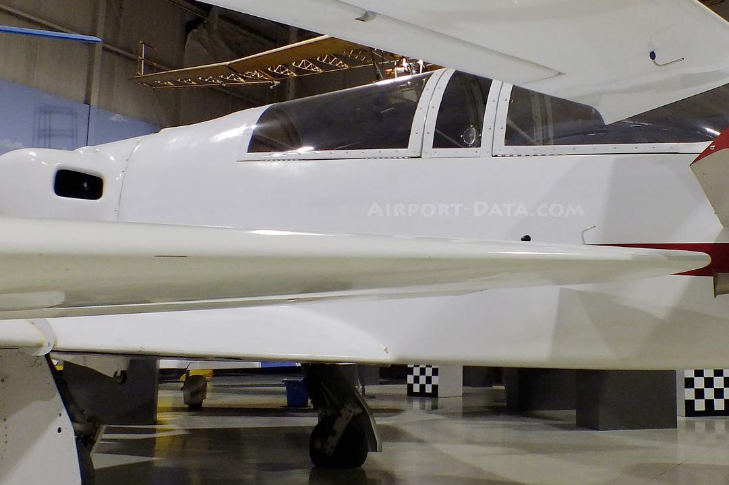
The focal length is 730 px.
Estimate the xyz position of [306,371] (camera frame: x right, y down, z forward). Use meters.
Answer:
(-0.35, 0.81, 4.78)

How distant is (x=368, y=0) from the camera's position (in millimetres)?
2453

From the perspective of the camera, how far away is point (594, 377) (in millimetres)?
7144

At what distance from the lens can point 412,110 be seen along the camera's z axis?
3539 millimetres

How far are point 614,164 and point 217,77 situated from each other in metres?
13.3

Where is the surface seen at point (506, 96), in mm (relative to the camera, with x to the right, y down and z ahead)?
(661, -680, 3315)

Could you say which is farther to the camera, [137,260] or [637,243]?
[637,243]

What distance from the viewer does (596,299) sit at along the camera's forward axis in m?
2.91

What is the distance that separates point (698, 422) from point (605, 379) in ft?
4.71

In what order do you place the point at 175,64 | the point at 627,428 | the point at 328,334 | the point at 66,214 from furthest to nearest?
the point at 175,64 > the point at 627,428 > the point at 66,214 > the point at 328,334

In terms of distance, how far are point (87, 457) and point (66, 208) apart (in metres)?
1.47

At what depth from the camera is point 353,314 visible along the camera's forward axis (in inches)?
131

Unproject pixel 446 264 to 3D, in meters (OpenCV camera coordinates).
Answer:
(0.18, 0.05, 1.60)

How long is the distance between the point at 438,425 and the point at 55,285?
631 cm

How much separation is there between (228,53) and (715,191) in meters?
17.7

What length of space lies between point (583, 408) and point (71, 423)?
5.42m

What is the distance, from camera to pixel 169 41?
18.2 meters

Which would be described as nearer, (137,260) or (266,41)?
(137,260)

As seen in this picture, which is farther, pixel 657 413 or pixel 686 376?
pixel 686 376

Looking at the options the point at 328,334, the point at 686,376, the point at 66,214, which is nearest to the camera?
the point at 328,334

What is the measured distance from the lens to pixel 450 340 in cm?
316

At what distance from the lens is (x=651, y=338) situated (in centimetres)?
282

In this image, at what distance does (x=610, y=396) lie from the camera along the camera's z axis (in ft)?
22.9
